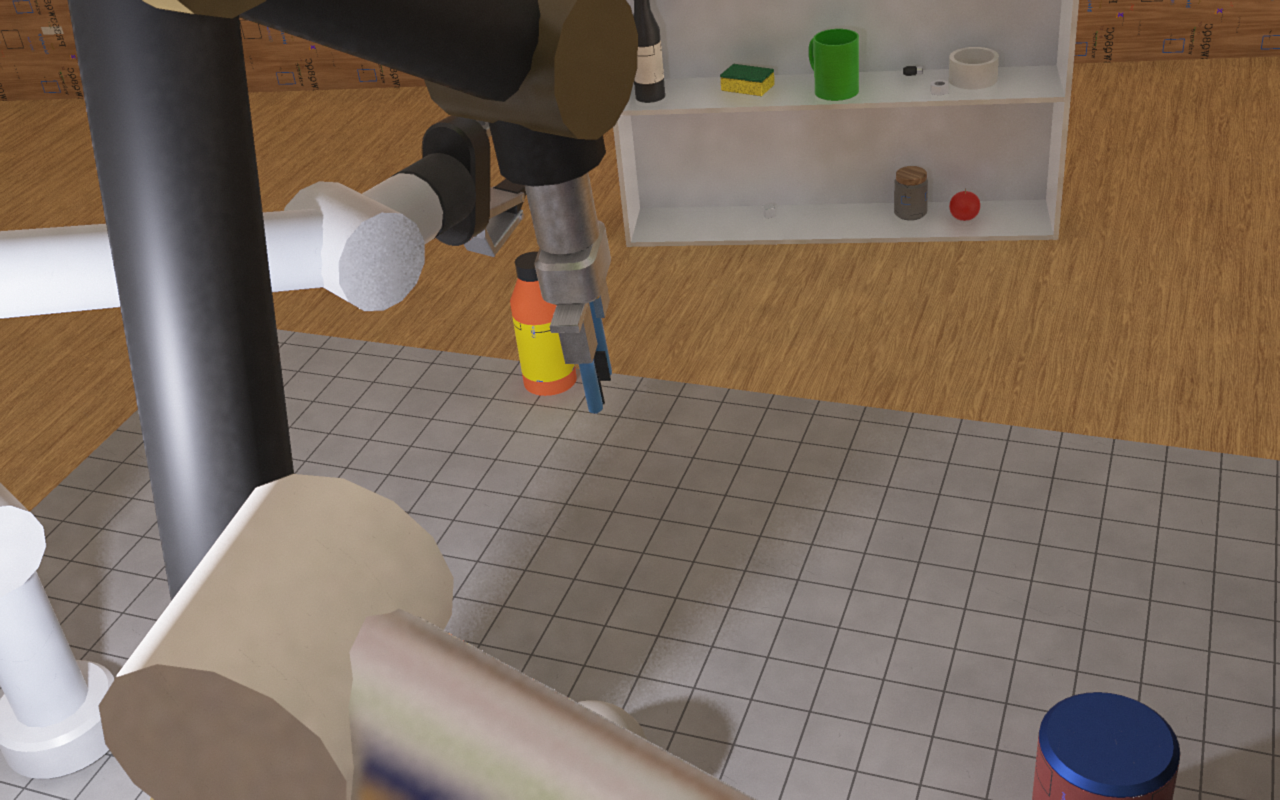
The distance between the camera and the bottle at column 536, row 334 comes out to 1.26 m.
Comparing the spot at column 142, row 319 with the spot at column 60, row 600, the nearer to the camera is the spot at column 142, row 319.
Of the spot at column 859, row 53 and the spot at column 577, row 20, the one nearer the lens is the spot at column 577, row 20.
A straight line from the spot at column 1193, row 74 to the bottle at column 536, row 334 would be 2.69 m long.
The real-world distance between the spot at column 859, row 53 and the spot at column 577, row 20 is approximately 2.16 m.
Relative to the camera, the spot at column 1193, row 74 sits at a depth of 3.43 m.
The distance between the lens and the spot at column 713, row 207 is 3.08 m.
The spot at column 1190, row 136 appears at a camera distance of 3.17 m.
